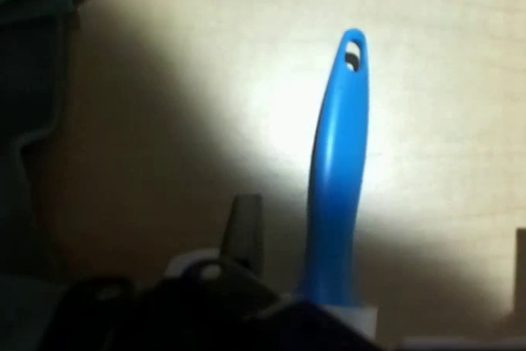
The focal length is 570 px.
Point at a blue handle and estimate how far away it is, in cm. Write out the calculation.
Location: (336, 161)
Edges: (311, 164), (363, 168)
Size in the image = sqrt((363 - 311)^2 + (168 - 164)^2) = 52 px
Physical size: about 1.7 cm
Depth = focal length * physical size / size in the image = 570 * 1.7 / 52 = 18.6 cm
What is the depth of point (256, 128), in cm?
19.3
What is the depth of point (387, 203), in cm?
19.1
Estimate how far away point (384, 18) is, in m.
0.203
